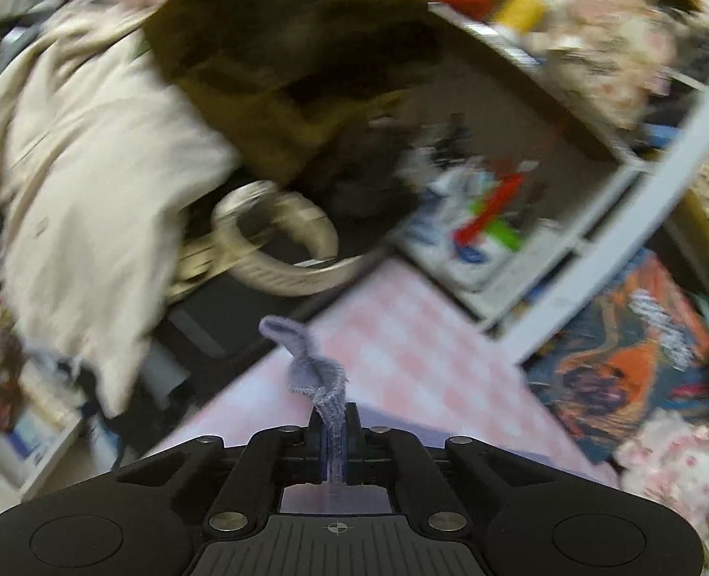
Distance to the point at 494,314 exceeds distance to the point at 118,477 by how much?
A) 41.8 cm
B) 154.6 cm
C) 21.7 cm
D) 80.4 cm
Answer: A
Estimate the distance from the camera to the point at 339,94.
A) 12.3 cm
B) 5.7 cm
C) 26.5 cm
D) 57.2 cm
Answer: C
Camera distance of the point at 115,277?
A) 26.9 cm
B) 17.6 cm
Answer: B
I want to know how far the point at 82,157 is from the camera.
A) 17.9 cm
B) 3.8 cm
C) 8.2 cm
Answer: A
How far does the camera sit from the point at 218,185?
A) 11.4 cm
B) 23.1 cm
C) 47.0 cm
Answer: B
